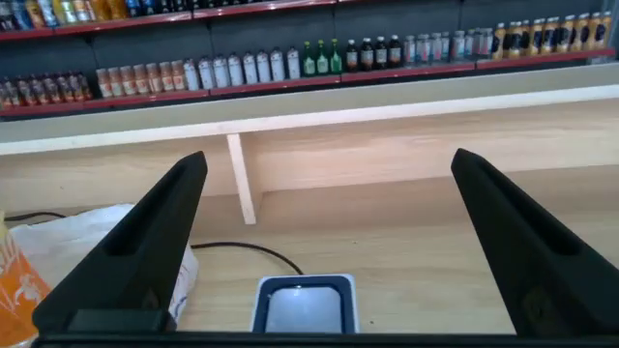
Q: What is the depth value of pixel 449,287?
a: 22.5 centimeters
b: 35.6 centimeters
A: b
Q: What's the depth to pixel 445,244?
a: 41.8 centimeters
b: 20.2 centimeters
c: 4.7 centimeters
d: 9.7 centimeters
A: a
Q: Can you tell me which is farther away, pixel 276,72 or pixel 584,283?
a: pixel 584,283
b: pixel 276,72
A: b
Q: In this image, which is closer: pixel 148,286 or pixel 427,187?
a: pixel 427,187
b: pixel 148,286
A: b
